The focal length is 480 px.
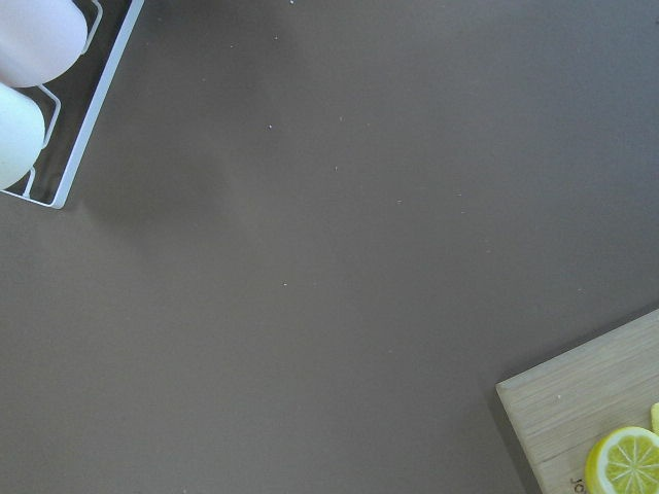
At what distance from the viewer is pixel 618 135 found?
0.413m

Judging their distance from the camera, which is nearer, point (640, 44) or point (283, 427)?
point (283, 427)

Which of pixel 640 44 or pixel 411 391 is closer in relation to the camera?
pixel 411 391

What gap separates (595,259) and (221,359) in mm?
325

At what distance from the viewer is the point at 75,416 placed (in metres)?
0.392

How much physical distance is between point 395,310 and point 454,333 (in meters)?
0.052

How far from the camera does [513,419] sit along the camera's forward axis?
0.381m

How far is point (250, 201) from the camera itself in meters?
0.407

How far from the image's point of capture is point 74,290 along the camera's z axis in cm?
40.1

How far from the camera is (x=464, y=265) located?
0.403 meters

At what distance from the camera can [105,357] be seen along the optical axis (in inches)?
15.59

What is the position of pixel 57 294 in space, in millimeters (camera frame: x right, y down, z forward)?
(-229, 38, 400)

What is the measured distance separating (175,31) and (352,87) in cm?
16.4

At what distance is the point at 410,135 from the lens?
1.353ft

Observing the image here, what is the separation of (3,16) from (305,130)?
0.220 m

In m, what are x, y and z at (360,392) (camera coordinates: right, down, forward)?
(0.026, 0.118, 0.394)

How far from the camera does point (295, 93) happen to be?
0.415 m

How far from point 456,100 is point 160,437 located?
378mm

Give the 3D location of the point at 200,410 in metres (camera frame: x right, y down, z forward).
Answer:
(-0.106, 0.132, 0.392)

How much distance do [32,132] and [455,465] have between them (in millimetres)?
401
